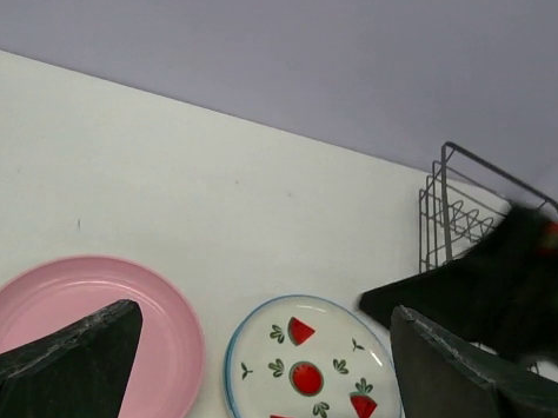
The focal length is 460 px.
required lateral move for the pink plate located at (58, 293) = Left.
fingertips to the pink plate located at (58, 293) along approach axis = 17 centimeters.
